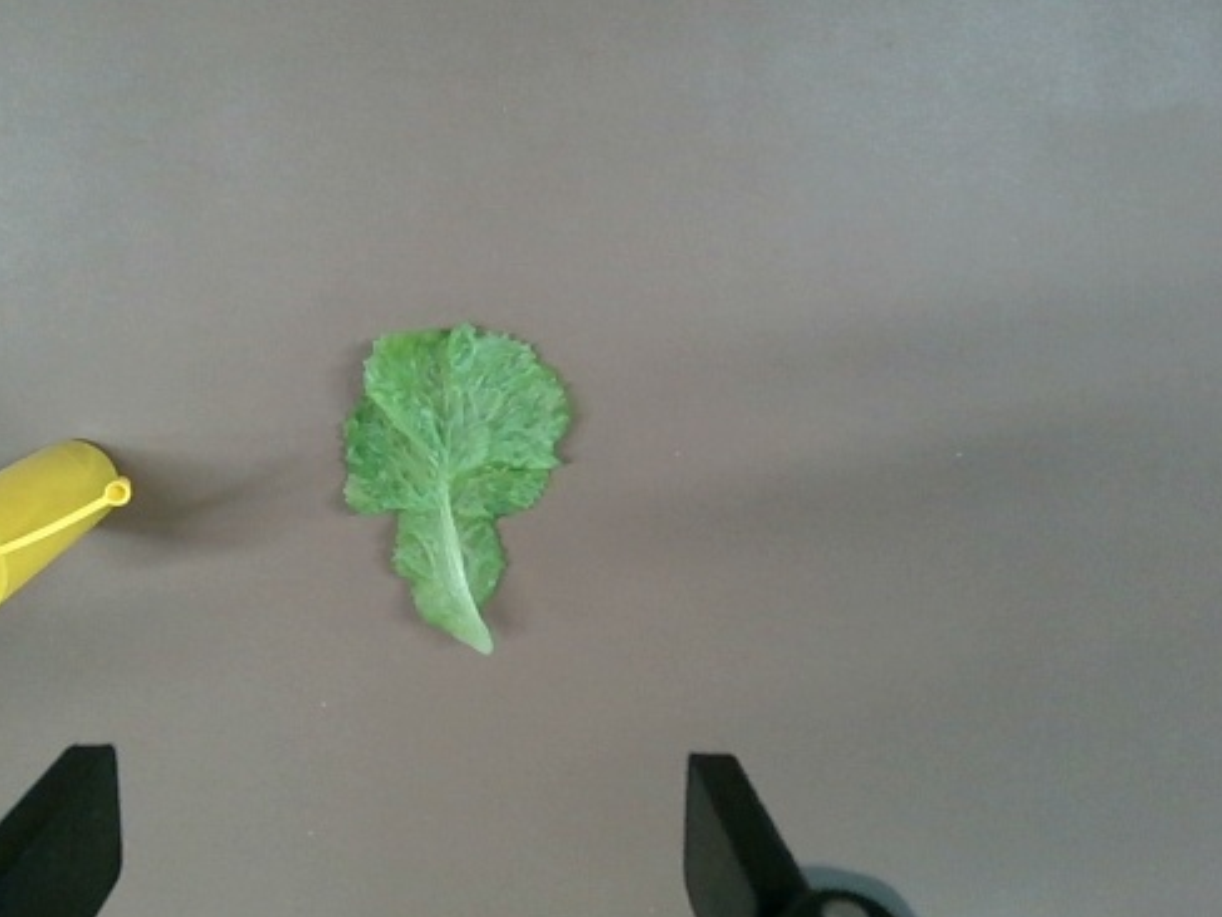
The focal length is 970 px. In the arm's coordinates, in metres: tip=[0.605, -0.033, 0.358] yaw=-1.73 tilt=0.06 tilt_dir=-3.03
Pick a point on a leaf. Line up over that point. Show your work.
Leaf: at (459, 419)
Spot straight below the gripper: (437, 427)
Offset right in the picture ≈ 0.012 m
Offset up in the picture ≈ 0.004 m
Picture right, in the arm's axes = (cos(yaw), sin(yaw)) = (cos(-1.73), sin(-1.73)) = (-0.159, -0.987)
Picture up, in the arm's axes = (-sin(yaw), cos(yaw)) = (0.987, -0.159)
Move = offset right × picture right + offset up × picture up = 0.012 × (-0.159, -0.987) + 0.004 × (0.987, -0.159) = (0.002, -0.012) m
Target = tip + move = (0.605, -0.033) + (0.002, -0.012) = (0.607, -0.045) m
Distance to move = √(0.002² + (-0.012)²) = 0.012 m
Lined up before the move (within 0.02 m)? 0.012 < 0.02, so yes
